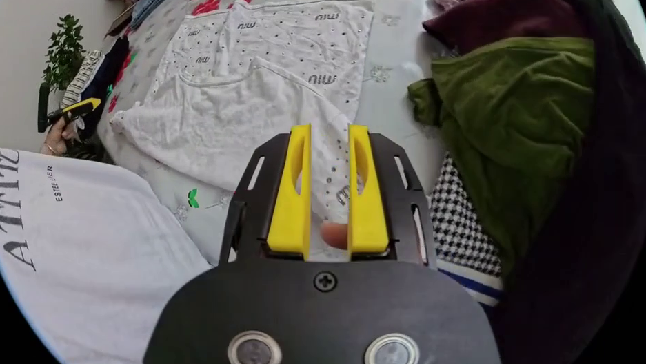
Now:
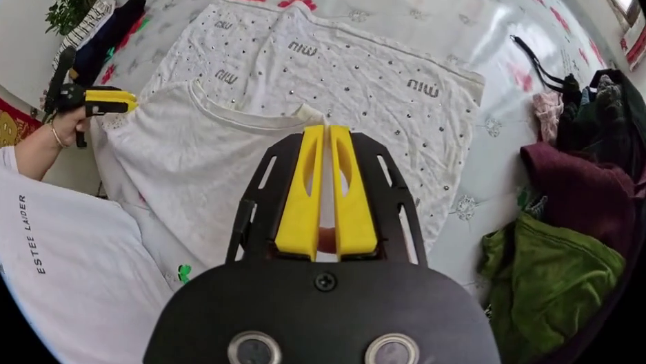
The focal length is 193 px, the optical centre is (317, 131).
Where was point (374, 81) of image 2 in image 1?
[293, 25]
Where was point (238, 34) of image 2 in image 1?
[205, 34]
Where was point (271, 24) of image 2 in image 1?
[224, 20]
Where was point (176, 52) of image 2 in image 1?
[165, 61]
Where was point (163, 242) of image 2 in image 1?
[175, 182]
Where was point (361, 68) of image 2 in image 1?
[284, 21]
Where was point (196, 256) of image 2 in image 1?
[199, 179]
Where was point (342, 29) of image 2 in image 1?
[269, 5]
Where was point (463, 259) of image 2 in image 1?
[395, 112]
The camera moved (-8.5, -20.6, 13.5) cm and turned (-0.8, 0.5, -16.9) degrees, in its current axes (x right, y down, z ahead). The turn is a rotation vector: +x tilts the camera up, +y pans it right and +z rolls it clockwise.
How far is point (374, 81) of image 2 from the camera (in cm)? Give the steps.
Match in image 1: (293, 25)
Lens distortion: too large to triangulate
Estimated depth ≈ 32.9 cm
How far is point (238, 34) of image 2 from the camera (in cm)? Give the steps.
Match in image 1: (205, 34)
Lens distortion: too large to triangulate
Estimated depth ≈ 41.0 cm
